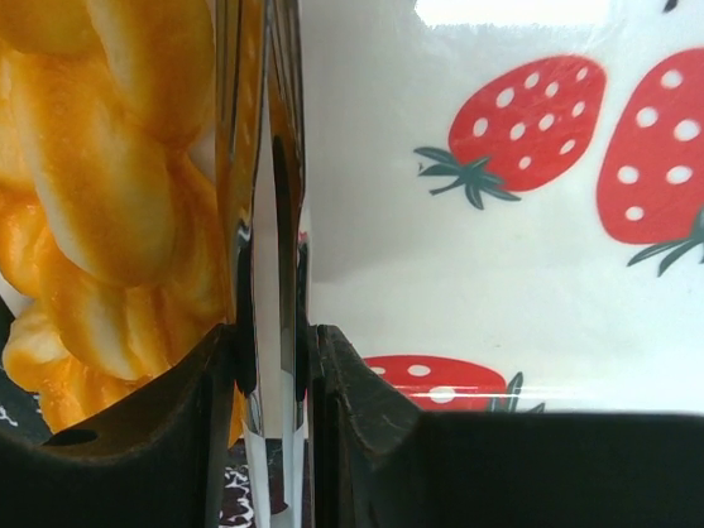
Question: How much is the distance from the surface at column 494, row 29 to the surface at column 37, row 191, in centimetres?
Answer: 9.7 centimetres

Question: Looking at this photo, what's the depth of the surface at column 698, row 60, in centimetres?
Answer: 12.1 centimetres

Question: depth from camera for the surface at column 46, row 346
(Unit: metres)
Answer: 0.152 metres

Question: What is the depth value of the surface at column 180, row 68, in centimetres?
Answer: 9.6 centimetres

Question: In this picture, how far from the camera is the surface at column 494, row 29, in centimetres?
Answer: 11.5 centimetres

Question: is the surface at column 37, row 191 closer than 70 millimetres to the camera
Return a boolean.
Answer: false

